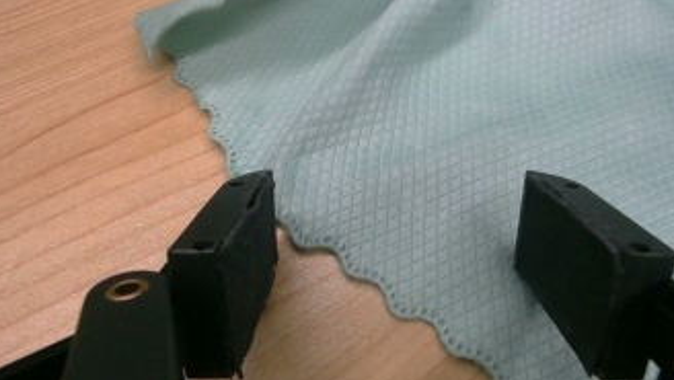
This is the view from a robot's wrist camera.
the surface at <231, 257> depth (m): 0.07
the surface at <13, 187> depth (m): 0.12
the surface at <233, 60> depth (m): 0.14
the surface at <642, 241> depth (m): 0.07
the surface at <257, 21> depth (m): 0.15
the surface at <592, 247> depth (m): 0.07
